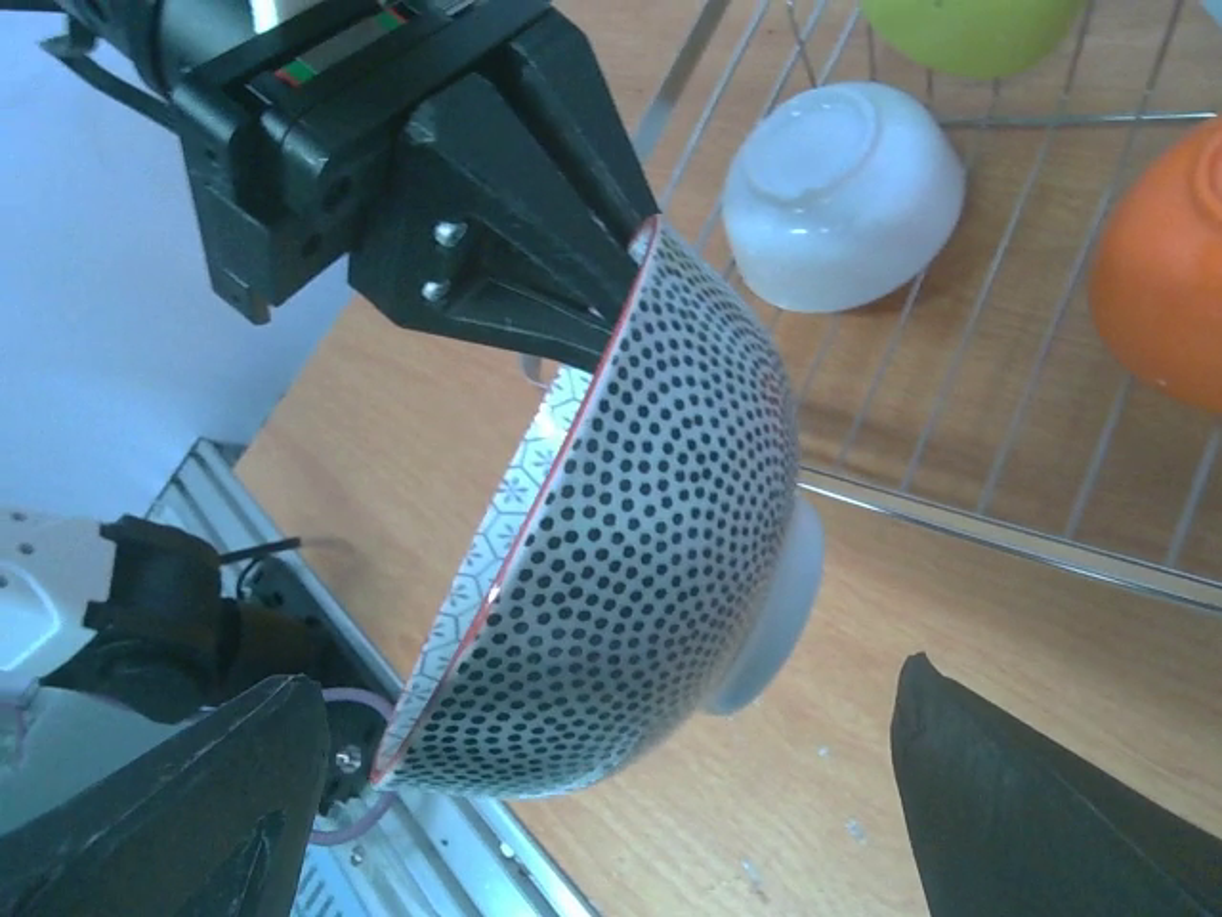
Which way should the camera pan to push the dish rack @ (969, 409) further from the centre of the view, left or right? Left
If the camera pans steadily, which direction, right or left, keeps the orange bowl @ (1156, 276) in view the longest? Right
